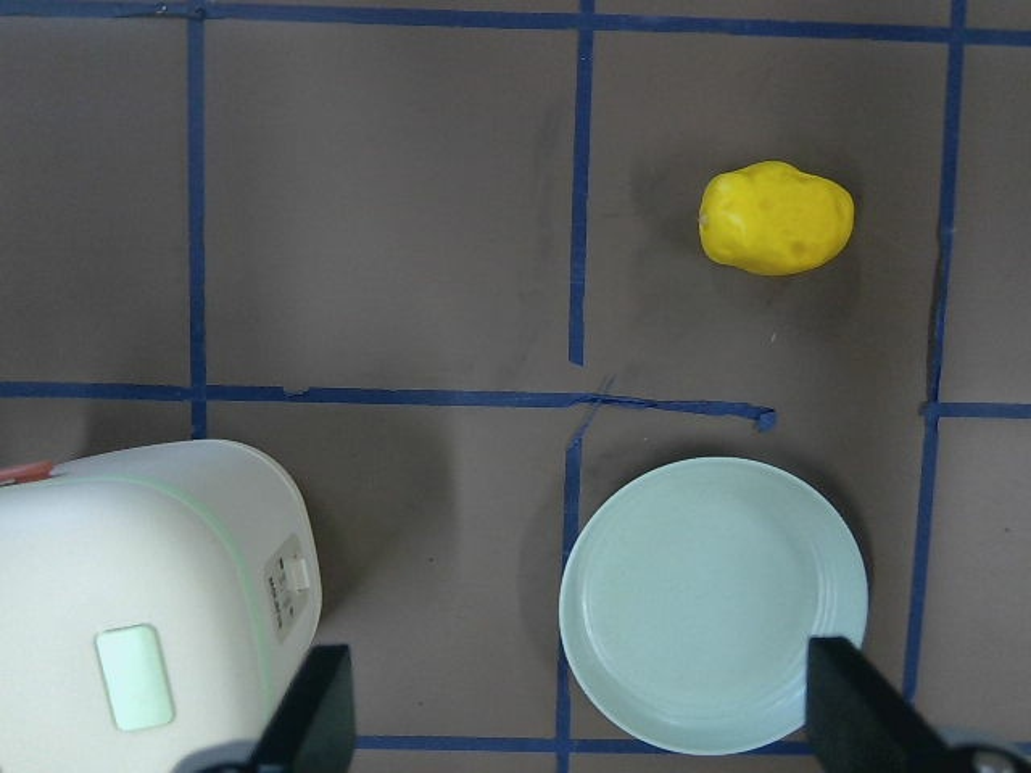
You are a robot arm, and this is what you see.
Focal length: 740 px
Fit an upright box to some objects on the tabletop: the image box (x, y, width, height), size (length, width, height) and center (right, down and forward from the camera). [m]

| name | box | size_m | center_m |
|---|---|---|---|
| yellow object | [699, 161, 155, 114] | [0.087, 0.062, 0.056] | [0.154, -0.100, 0.452] |

